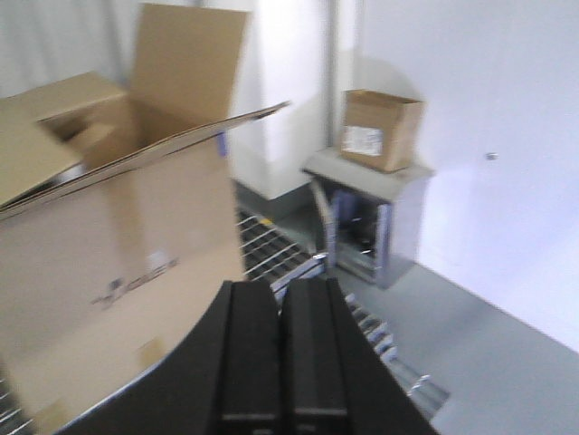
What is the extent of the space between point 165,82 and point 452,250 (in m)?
1.031

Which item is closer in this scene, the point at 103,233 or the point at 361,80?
the point at 103,233

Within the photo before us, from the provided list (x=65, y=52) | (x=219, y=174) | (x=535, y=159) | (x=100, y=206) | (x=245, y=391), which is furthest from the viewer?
(x=65, y=52)

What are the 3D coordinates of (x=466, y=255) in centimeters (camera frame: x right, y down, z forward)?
(59.8, 18.5, 143.3)

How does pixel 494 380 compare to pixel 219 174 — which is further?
pixel 494 380

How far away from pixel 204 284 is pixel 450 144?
0.812m

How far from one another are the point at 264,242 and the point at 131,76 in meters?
0.627

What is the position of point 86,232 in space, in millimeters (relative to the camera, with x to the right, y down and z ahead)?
(-345, 64, 806)

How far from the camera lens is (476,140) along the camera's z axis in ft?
4.099

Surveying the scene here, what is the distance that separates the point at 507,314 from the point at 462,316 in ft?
0.424

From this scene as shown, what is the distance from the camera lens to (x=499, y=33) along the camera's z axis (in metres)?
1.090

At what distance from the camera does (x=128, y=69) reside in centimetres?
141.0

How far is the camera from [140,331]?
98.0 cm

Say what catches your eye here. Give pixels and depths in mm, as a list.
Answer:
- cardboard box (118, 246): 859 mm

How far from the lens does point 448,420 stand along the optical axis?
110.6 centimetres

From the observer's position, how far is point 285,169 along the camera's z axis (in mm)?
1807

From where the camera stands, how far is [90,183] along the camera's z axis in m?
0.754

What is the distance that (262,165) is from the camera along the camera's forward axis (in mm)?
1762
